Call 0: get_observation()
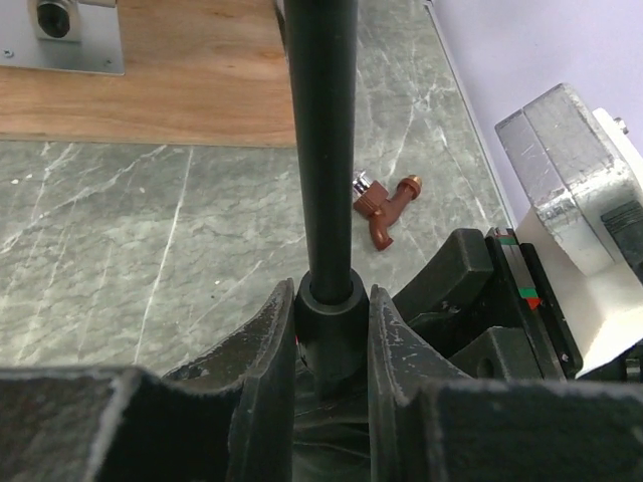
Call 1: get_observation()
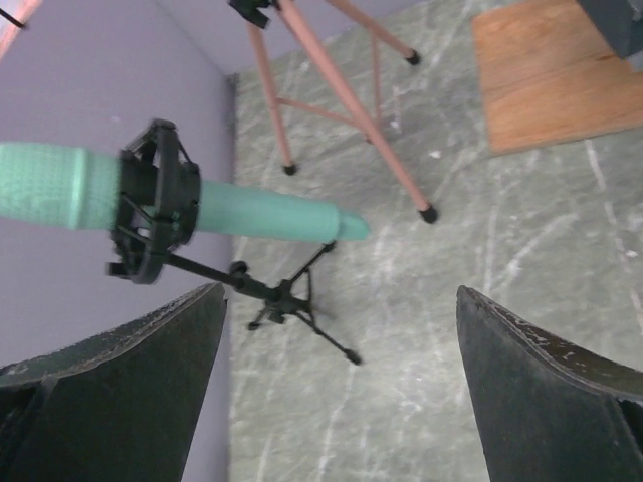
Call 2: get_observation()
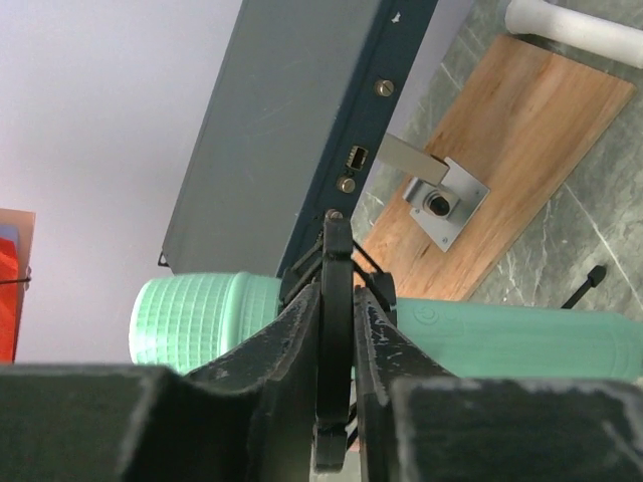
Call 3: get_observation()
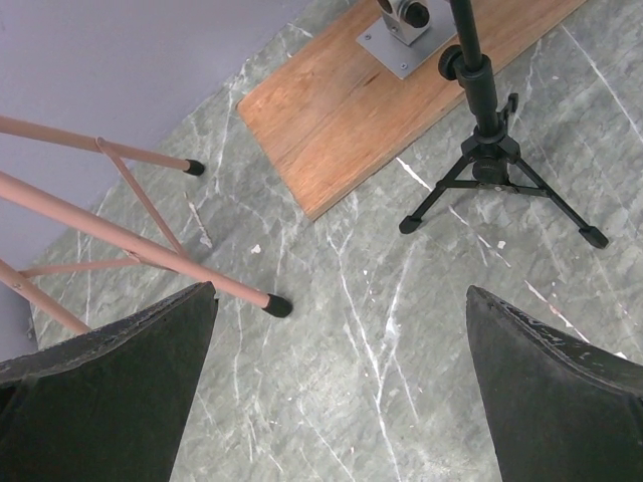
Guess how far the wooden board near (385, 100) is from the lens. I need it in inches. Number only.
18.5
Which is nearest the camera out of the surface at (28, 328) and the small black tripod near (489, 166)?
small black tripod near (489, 166)
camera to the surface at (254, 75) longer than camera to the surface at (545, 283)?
yes
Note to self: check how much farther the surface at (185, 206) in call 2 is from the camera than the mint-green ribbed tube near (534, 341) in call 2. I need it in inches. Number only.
13.2
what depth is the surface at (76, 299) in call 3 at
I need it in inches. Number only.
23.7
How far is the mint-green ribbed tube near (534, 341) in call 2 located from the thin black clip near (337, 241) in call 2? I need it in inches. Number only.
3.9
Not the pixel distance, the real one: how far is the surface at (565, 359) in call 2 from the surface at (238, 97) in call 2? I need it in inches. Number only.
14.8
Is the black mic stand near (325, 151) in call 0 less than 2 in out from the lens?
no
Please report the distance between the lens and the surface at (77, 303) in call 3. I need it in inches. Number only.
23.5
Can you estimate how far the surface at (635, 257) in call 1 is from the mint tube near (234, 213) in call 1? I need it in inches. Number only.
16.4
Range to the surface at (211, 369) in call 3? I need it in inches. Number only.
18.1
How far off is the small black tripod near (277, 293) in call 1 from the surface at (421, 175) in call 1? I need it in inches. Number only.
9.7
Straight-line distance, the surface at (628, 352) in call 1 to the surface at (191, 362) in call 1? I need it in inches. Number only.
17.9
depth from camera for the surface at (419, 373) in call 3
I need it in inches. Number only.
14.2
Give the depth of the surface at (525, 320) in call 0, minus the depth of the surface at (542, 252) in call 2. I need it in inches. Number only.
-13.0
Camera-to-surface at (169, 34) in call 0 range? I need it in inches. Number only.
18.1
